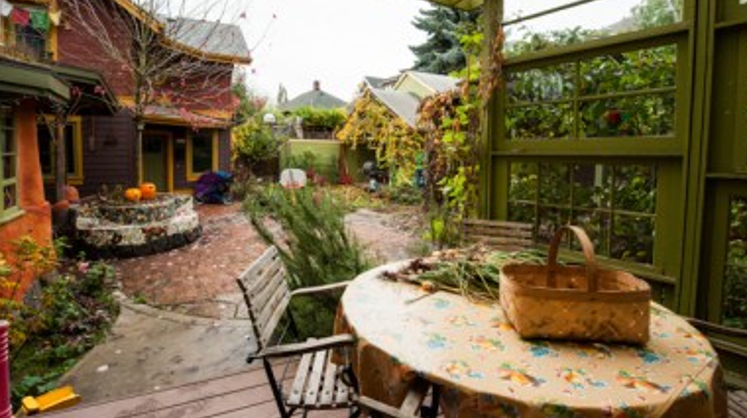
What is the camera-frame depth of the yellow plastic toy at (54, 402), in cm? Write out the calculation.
Edge pixels: (21, 409), (77, 393)
Actual size parallel to the image plane ≈ 34.3 cm
Size in pixels = sqrt((77 - 21)^2 + (409 - 393)^2) = 58 px
Focal length ≈ 410 px
Depth = focal length * actual size / size in pixels = 410 * 34.3 / 58 = 242.5 cm
